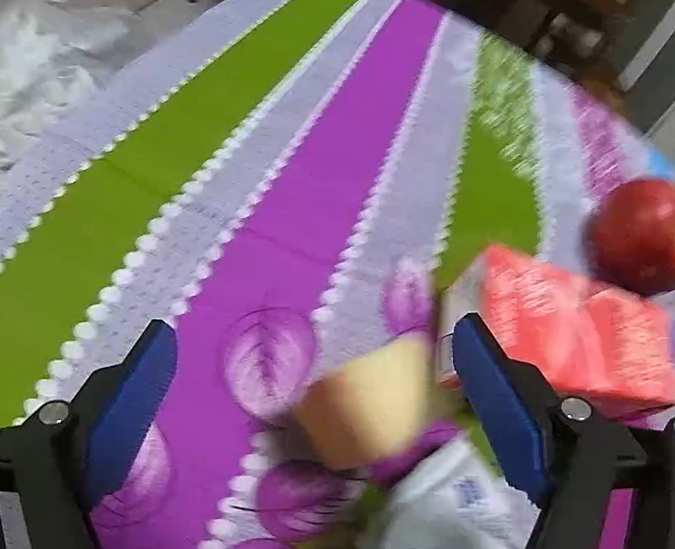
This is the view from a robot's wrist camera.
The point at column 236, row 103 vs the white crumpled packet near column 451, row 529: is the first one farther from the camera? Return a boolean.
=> true
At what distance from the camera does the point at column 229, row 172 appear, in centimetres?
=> ~19.4 centimetres
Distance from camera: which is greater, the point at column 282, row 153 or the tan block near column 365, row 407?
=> the point at column 282, row 153
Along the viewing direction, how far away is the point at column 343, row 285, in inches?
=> ~7.3 inches
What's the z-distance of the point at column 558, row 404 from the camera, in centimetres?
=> ~7.9 centimetres
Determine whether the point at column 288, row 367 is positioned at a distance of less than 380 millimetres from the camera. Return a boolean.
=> true
